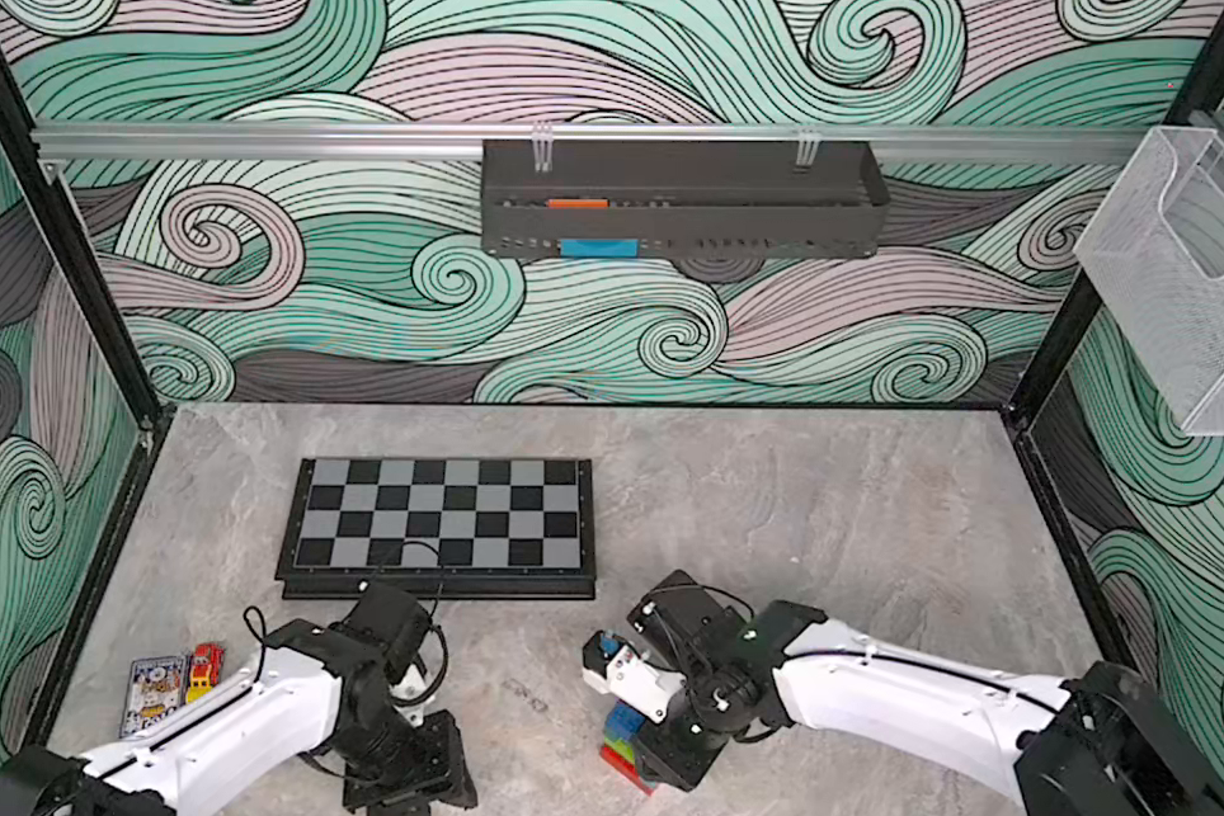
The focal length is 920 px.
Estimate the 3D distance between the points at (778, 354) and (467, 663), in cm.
58.4
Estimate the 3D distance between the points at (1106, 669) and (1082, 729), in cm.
3.6
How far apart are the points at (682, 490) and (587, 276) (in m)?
0.29
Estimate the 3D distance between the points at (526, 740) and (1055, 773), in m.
0.56
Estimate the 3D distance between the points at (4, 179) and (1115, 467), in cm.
128.0
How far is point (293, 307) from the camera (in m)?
1.16
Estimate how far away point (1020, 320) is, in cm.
117.8
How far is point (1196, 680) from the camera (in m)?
0.96
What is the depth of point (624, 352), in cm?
122.0
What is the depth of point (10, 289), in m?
0.98
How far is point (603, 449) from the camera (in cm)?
119.7
